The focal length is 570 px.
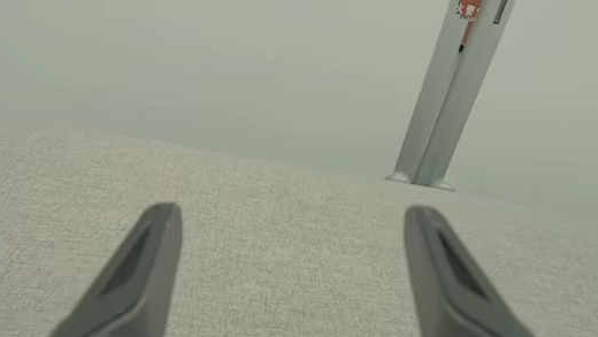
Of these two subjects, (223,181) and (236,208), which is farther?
(223,181)

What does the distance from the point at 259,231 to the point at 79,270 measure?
0.368 ft

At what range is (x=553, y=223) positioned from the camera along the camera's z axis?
468 mm

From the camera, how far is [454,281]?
0.086 metres

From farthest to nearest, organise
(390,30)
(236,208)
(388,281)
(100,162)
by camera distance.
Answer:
(390,30) → (100,162) → (236,208) → (388,281)

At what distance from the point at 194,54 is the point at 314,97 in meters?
0.165

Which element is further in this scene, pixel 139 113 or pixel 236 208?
pixel 139 113

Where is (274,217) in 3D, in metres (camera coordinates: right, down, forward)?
(-0.016, 0.032, 0.371)

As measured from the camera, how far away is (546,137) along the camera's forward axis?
790mm

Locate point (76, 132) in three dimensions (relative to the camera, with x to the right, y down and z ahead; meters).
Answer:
(-0.181, -0.030, 0.451)

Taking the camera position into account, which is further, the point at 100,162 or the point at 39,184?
the point at 100,162

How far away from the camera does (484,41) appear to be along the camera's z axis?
0.728 m

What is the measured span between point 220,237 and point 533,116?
1.901ft

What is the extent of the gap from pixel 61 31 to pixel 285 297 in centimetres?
55.4

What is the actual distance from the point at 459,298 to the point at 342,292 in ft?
0.780

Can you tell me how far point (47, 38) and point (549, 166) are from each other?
2.299ft

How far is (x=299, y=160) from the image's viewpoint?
79.0cm

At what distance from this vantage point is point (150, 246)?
0.297 feet

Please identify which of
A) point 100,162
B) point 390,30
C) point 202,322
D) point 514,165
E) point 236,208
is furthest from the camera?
point 514,165

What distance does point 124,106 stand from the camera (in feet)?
2.461

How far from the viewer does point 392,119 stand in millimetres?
770

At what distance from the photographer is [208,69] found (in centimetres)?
73.0

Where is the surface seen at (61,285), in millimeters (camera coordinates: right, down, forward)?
(-120, 59, 277)
